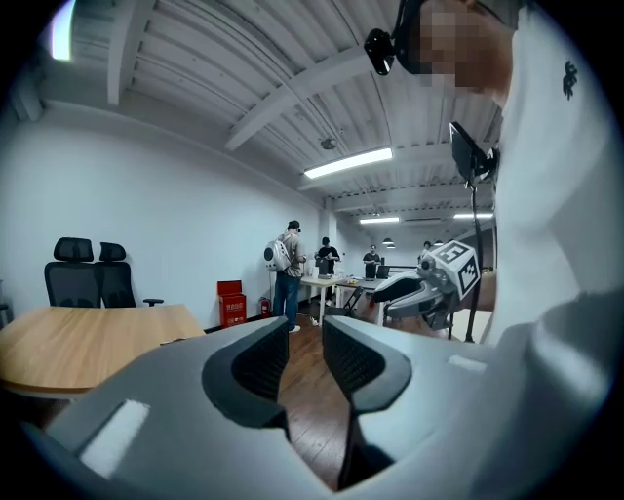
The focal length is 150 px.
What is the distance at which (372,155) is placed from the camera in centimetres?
128.4

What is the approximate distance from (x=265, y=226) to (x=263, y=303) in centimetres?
110.8

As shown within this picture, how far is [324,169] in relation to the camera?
1.611 m

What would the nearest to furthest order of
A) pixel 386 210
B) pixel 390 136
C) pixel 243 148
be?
pixel 390 136
pixel 243 148
pixel 386 210

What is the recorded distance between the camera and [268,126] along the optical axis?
4.570 ft

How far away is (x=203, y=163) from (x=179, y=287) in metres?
1.355

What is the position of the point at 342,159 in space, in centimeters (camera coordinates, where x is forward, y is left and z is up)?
(142.5, -33.6, 96.9)

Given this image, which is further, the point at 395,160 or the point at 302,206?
the point at 302,206

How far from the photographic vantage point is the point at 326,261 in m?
2.759

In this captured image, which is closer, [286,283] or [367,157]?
[367,157]

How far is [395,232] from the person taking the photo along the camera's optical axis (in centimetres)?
402.4

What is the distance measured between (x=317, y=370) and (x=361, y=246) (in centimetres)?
388.6

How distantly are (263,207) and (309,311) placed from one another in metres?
1.860

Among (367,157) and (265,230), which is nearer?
(367,157)

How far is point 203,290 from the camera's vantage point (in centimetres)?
139.5

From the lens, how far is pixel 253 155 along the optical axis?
1744mm

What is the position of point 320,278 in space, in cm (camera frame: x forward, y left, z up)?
(236.9, -14.5, -47.4)

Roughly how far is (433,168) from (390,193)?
1051 mm

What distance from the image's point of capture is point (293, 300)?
1.775 m

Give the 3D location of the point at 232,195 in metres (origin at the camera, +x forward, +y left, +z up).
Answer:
(1.644, 0.976, 0.669)

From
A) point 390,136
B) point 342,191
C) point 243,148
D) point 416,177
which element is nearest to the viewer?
point 390,136

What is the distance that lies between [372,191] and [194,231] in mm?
3329

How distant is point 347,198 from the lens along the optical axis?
3378 millimetres
